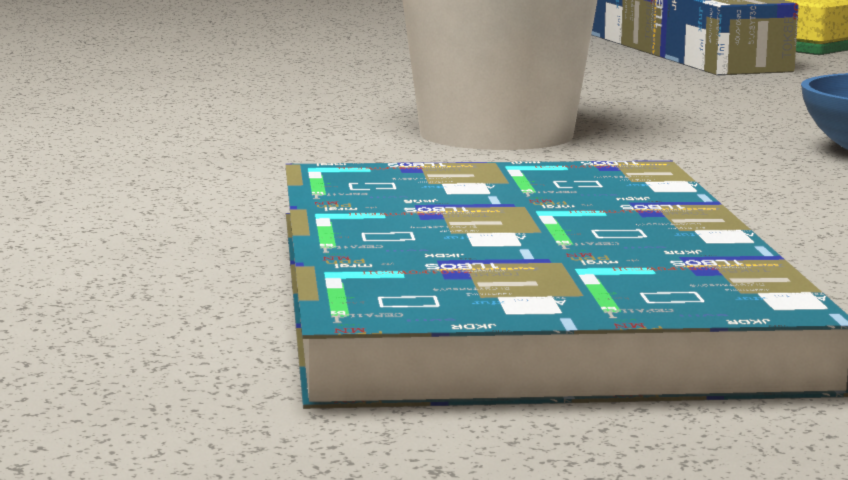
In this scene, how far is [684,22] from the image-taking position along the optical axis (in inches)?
36.43

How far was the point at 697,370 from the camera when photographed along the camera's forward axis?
0.42 metres

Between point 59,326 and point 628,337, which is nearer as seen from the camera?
point 628,337

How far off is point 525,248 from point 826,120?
0.807 ft

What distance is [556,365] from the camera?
1.355ft

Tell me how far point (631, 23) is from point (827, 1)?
107 mm

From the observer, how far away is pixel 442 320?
41.6cm

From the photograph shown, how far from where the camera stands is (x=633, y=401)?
0.41 meters

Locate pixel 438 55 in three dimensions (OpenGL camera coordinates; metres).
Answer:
(0.006, 0.072, -0.700)

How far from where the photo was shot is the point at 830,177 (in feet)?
2.17

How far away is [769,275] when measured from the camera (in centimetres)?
45.8

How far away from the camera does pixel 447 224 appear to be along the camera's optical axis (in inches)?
19.98

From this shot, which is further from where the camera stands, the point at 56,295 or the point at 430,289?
the point at 56,295

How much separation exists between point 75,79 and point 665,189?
39.7 cm

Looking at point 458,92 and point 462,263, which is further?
point 458,92

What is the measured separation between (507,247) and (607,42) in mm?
547

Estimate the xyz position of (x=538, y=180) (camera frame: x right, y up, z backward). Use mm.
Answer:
(36, 19, -566)
